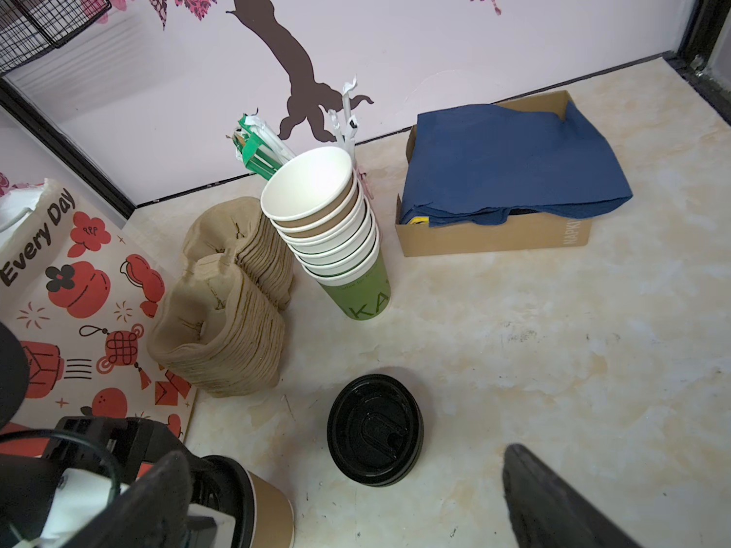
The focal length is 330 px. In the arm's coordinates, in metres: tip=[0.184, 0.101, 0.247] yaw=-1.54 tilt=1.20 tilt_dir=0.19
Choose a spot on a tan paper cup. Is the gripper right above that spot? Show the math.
Tan paper cup: at (267, 517)
Spot straight below the gripper: (459, 542)
Error right in the picture ≈ -0.137 m
Error up in the picture ≈ 0.013 m
Picture right, in the arm's axes = (cos(yaw), sin(yaw)) = (cos(-1.54), sin(-1.54)) = (0.031, -1.000)
Picture up, in the arm's axes = (-sin(yaw), cos(yaw)) = (1.000, 0.031)
Move = error right × picture right + error up × picture up = -0.137 × (0.031, -1.000) + 0.013 × (1.000, 0.031) = (0.009, 0.137) m
Goal = tip + move = (0.184, 0.101) + (0.009, 0.137) = (0.193, 0.238) m
Length of the move = √(0.009² + 0.137²) = 0.137 m
Lined up (within 0.02 m)? 0.137 ≥ 0.02, so no
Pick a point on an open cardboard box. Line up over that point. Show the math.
Open cardboard box: at (492, 243)
Spot straight below the gripper: (459, 542)
Error right in the picture ≈ 0.096 m
Error up in the picture ≈ 0.263 m
Picture right, in the arm's axes = (cos(yaw), sin(yaw)) = (cos(-1.54), sin(-1.54)) = (0.031, -1.000)
Picture up, in the arm's axes = (-sin(yaw), cos(yaw)) = (1.000, 0.031)
Move = error right × picture right + error up × picture up = 0.096 × (0.031, -1.000) + 0.263 × (1.000, 0.031) = (0.266, -0.088) m
Goal = tip + move = (0.184, 0.101) + (0.266, -0.088) = (0.450, 0.013) m
Length of the move = √(0.266² + (-0.088)²) = 0.280 m
Lined up before the move (within 0.02 m)? 0.280 ≥ 0.02, so no
